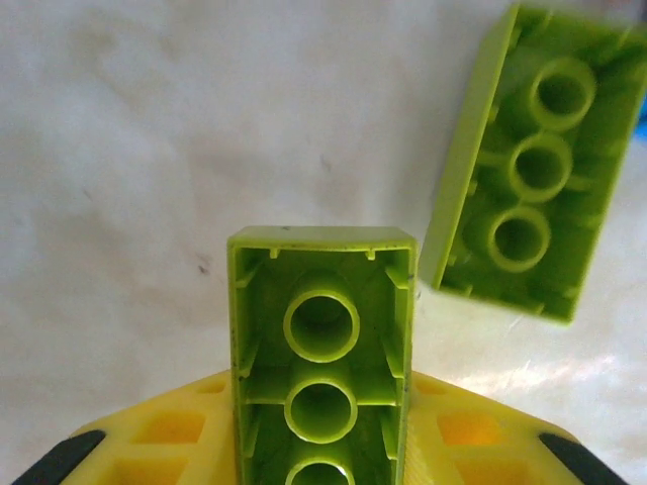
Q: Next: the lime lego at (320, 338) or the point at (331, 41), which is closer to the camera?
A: The lime lego at (320, 338).
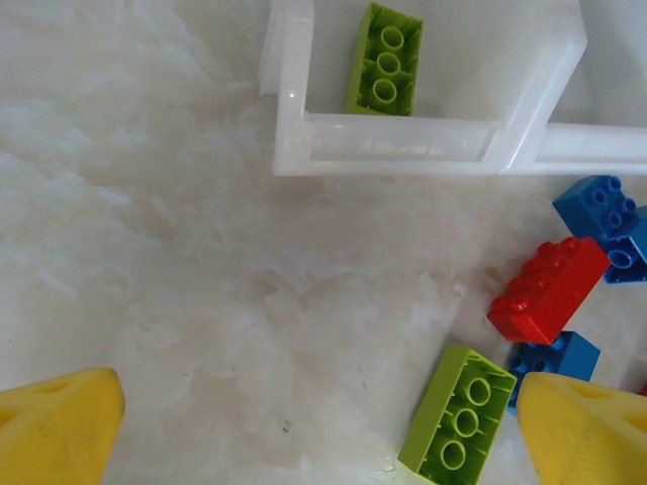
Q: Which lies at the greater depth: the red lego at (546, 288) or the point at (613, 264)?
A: The point at (613, 264).
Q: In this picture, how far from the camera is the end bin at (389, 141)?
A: ~181 millimeters.
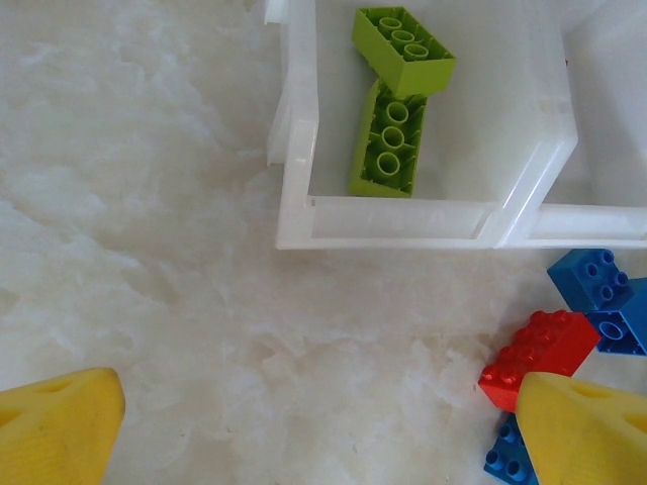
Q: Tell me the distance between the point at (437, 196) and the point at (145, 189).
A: ~168 millimeters.
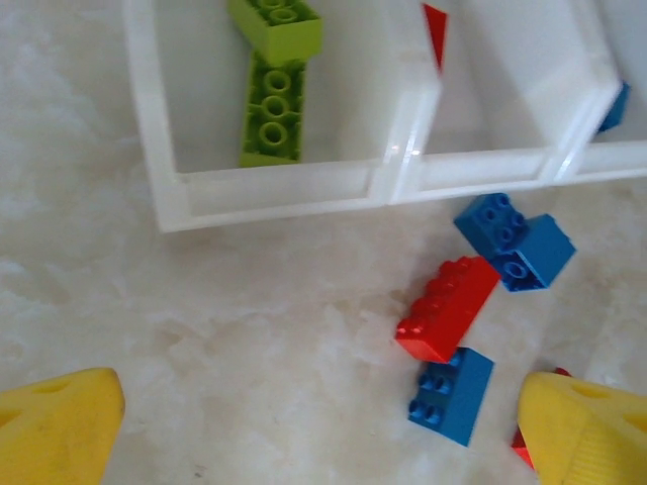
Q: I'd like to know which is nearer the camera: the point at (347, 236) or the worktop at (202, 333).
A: The worktop at (202, 333).
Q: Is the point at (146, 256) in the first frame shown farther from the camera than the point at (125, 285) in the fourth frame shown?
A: Nope.
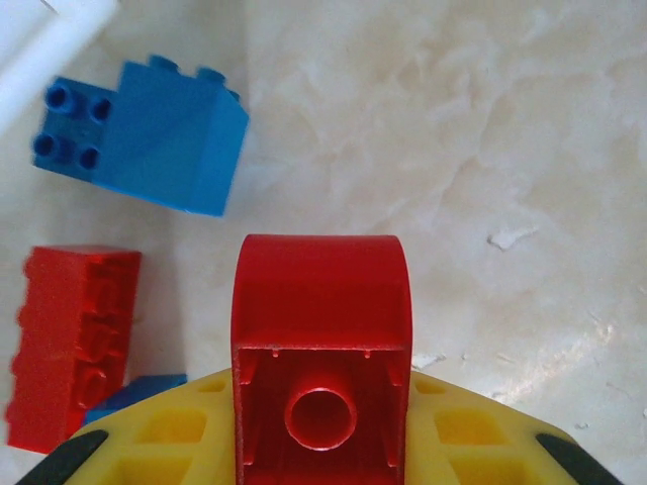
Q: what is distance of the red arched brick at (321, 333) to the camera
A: ~70 millimeters.
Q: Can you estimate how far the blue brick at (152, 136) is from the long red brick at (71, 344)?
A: ~68 millimeters.
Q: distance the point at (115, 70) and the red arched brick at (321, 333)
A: ~138 millimeters.
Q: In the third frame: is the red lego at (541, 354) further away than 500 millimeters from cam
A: Nope.
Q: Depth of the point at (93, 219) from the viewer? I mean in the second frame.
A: ~182 millimeters.
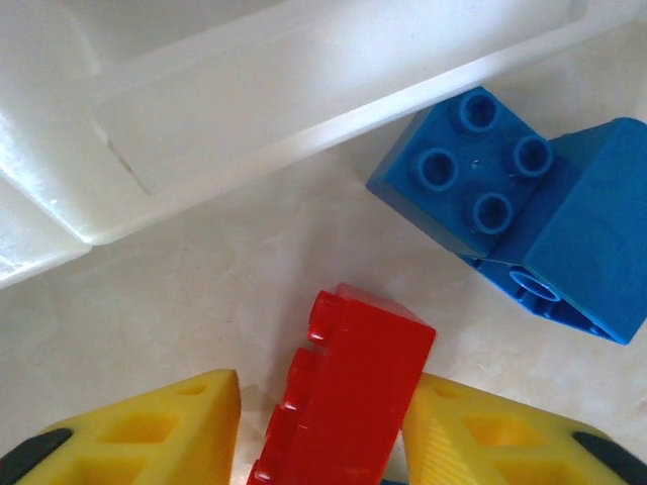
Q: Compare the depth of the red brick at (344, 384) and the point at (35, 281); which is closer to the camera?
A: The red brick at (344, 384).
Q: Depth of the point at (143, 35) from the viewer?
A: ~97 millimeters.
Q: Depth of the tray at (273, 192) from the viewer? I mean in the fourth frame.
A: ~191 millimeters.
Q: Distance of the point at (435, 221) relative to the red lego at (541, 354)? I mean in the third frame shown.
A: ~96 millimeters.
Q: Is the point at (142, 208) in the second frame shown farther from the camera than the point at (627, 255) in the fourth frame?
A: Nope.
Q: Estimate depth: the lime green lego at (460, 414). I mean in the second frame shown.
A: ~195 millimeters.
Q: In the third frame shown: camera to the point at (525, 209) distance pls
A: ~201 millimeters.
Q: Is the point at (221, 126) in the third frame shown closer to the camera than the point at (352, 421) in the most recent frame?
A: Nope.
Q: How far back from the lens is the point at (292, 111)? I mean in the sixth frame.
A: ~70 millimeters.
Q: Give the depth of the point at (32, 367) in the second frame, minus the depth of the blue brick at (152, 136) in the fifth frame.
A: 50 millimeters.
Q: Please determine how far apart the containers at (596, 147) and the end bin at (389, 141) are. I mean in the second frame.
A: ~125 millimeters.
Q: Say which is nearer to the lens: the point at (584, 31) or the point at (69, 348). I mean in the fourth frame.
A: The point at (69, 348).
